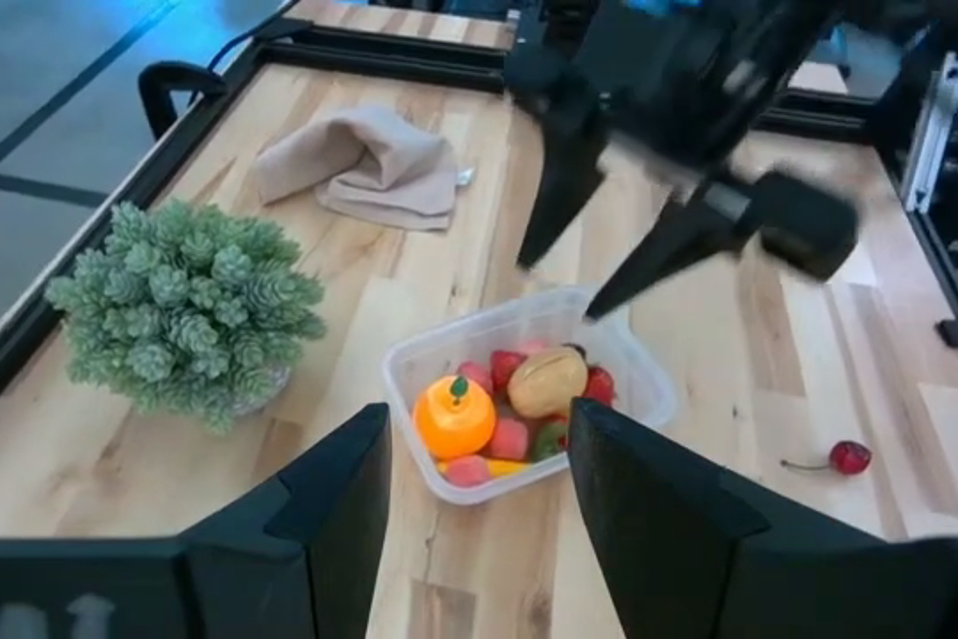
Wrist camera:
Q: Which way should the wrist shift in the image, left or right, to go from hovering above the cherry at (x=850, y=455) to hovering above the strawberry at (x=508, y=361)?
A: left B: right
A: A
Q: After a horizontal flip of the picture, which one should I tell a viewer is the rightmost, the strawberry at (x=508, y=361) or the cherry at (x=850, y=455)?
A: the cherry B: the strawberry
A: B
